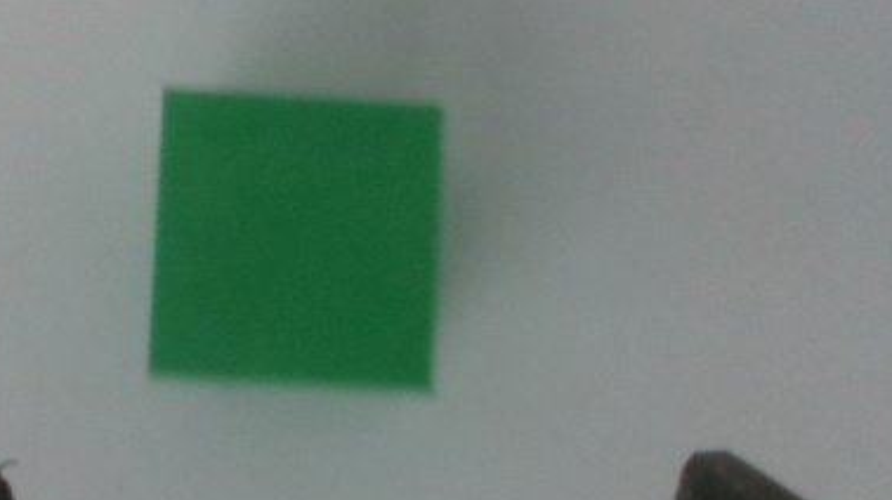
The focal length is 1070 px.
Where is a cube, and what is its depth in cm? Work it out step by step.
Pixel: (300, 237)
Edge pixels: (289, 383), (306, 98)
Size in the image = sqrt((306 - 289)**2 + (383 - 98)**2) = 286 px
Physical size ~ 4.9 cm
Distance = focal length * physical size / size in the image = 1070 * 4.9 / 286 = 18.3 cm
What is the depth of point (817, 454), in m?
0.24
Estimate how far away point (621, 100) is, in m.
0.24
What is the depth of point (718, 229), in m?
0.24
